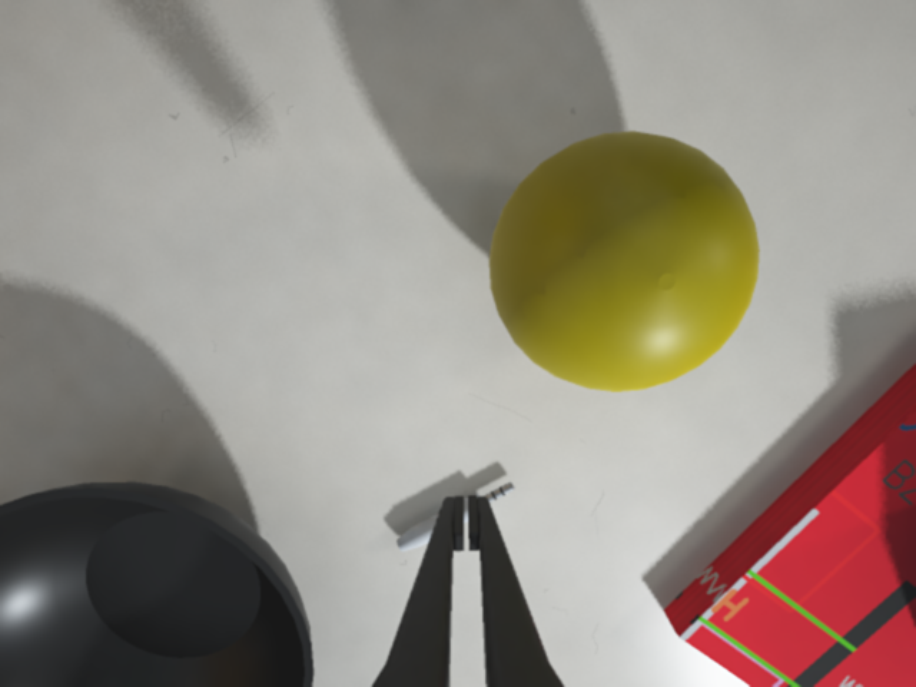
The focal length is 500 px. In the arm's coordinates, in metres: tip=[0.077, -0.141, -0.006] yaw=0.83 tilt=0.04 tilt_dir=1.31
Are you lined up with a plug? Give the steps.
Plug: at (424, 527)
Where the gripper would land: (459, 410)
Error right in the image ≈ -0.014 m
Error up in the image ≈ -0.044 m
Image right, in the arm's axes = (cos(yaw), sin(yaw)) = (cos(0.83), sin(0.83)) = (0.675, 0.738)
Image up, in the arm's axes = (-sin(yaw), cos(yaw)) = (-0.738, 0.675)
Move = error right * image right + error up * image up = -0.014 * (0.675, 0.738) + (-0.044) * (-0.738, 0.675) = (0.023, -0.040) m
Goal = tip + move = (0.077, -0.141) + (0.023, -0.040) = (0.100, -0.181) m
Distance to move = sqrt(0.023^2 + (-0.040)^2) = 0.046 m
Lined up (within 0.02 m)? 0.046 >= 0.02, so no
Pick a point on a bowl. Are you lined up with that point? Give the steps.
Bowl: at (143, 594)
Where the gripper would land: (459, 410)
Error right in the image ≈ -0.125 m
Error up in the image ≈ -0.072 m
Image right, in the arm's axes = (cos(yaw), sin(yaw)) = (cos(0.83), sin(0.83)) = (0.675, 0.738)
Image up, in the arm's axes = (-sin(yaw), cos(yaw)) = (-0.738, 0.675)
Move = error right * image right + error up * image up = -0.125 * (0.675, 0.738) + (-0.072) * (-0.738, 0.675) = (-0.031, -0.141) m
Goal = tip + move = (0.077, -0.141) + (-0.031, -0.141) = (0.046, -0.282) m
Distance to move = sqrt((-0.031)^2 + (-0.141)^2) = 0.144 m
Lined up (within 0.02 m)? 0.144 >= 0.02, so no
